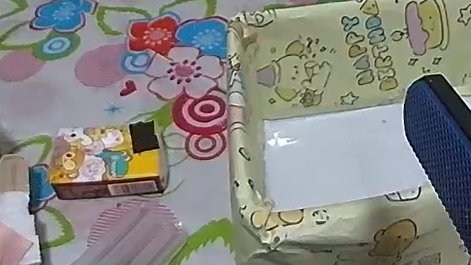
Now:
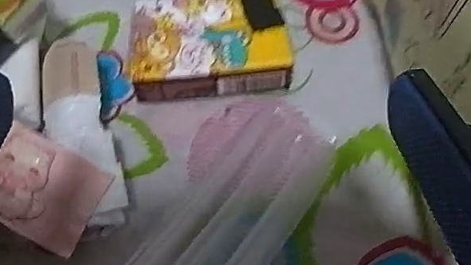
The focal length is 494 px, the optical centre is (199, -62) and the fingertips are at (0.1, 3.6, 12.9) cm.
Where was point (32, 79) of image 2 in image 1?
out of view
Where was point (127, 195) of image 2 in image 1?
[41, 256]
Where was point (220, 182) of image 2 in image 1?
[101, 250]
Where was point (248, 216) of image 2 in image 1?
out of view
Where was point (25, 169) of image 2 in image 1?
out of view
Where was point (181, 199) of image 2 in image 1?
[78, 261]
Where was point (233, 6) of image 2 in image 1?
[125, 133]
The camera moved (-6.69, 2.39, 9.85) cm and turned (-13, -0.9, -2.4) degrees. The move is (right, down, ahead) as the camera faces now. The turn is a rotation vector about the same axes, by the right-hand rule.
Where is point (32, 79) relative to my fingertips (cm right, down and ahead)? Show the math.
In image 1: out of view, so can't triangulate
Depth by eye: about 21.9 cm
Right of the camera: about -8.0 cm
Down from the camera: about 6.7 cm
From the fingertips = (right, down, depth) - fingertips = (-8.0, 6.7, 21.9) - (0.1, 3.6, 12.9) = (-8.1, 3.1, 9.0) cm
Between the fingers? no
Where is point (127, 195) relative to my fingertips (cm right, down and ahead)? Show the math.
In image 1: (41, 256)
Lens distortion: too large to triangulate
Depth by eye: about 17.0 cm
Right of the camera: about -2.8 cm
Down from the camera: about 9.9 cm
From the fingertips = (right, down, depth) - fingertips = (-2.8, 9.9, 17.0) - (0.1, 3.6, 12.9) = (-2.9, 6.3, 4.1) cm
Between the fingers? no
